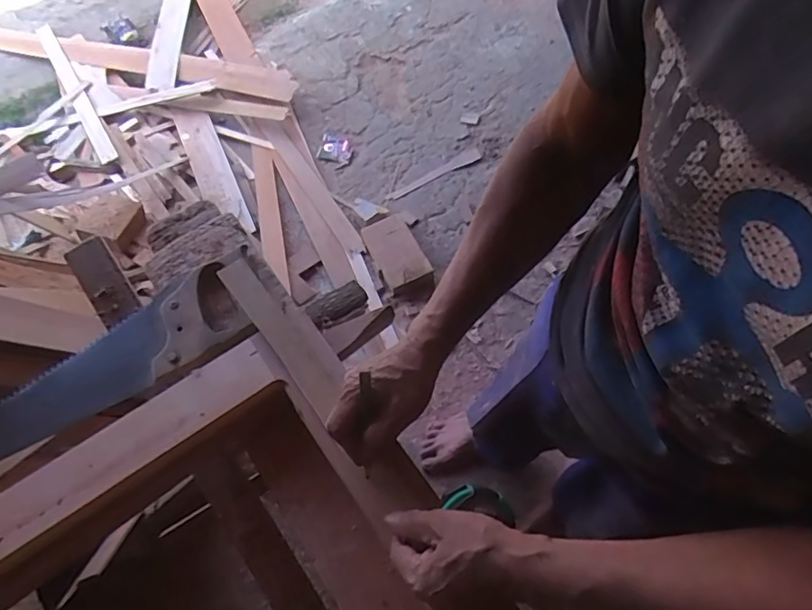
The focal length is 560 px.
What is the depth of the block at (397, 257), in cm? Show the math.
Opposite edges: (377, 221), (421, 296)
True size ~ 23.2 cm
Size in the image = sqrt((421 - 377)**2 + (296 - 221)**2) = 87 px
Depth = focal length * true size / size in the image = 560 * 23.2 / 87 = 149.3 cm
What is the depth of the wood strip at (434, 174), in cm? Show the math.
Opposite edges: (387, 196), (480, 152)
True size ~ 30.6 cm
Size in the image = sqrt((480 - 387)**2 + (196 - 152)**2) = 103 px
Depth = focal length * true size / size in the image = 560 * 30.6 / 103 = 166.4 cm
